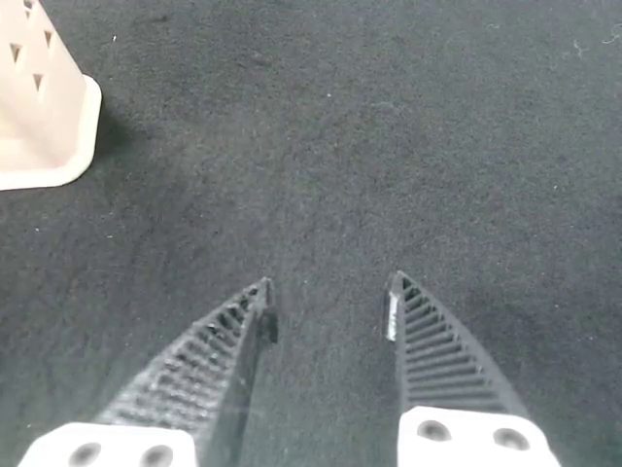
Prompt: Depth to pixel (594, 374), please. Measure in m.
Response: 0.20

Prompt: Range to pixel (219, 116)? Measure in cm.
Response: 26

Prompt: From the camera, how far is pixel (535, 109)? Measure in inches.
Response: 10

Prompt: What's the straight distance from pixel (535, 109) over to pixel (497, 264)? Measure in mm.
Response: 99

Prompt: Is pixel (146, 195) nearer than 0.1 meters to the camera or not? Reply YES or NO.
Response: NO

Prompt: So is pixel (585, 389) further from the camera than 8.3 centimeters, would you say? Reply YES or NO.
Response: YES

